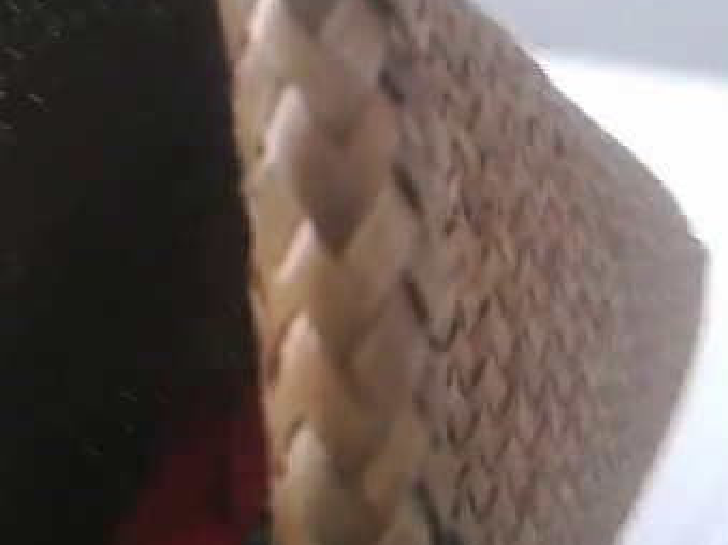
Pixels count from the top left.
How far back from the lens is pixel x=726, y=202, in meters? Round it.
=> 0.60
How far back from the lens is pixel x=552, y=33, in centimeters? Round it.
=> 77
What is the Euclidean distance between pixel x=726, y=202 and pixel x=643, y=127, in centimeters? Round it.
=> 9
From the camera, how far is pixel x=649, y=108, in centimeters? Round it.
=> 68
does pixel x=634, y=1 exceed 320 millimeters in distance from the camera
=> Yes.
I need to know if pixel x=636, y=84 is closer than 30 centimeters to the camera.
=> No.
